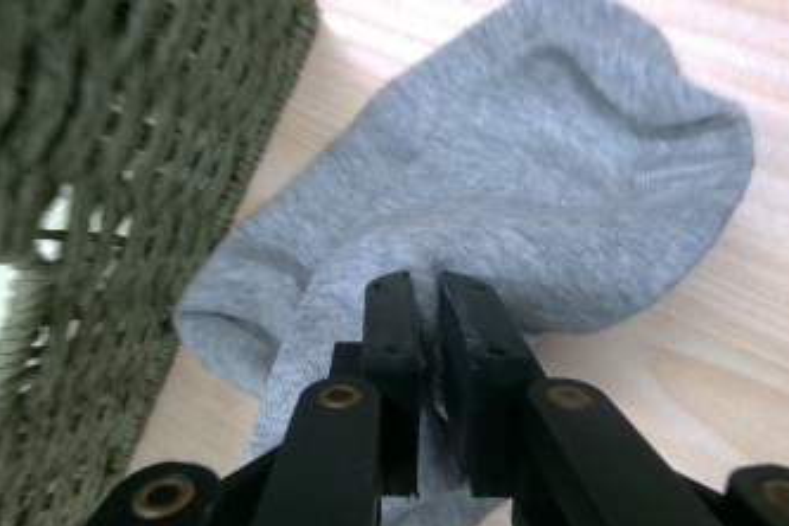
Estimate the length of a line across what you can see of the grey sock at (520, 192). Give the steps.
Real span ≈ 14.5 cm
Opposite edges: (234, 383), (688, 81)
Apparent span = √((688 − 234)² + (383 − 81)²) = 545 px
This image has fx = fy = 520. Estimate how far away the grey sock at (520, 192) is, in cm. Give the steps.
Depth = focal length × real span ÷ apparent span = 520 × 14.5 ÷ 545 = 13.8 cm
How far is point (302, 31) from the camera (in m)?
0.15
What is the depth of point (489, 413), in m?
0.08
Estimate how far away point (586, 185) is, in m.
0.13
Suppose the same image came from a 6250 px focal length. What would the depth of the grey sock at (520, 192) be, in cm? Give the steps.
Depth = focal length × real span ÷ apparent span = 6250 × 14.5 ÷ 545 = 166.3 cm
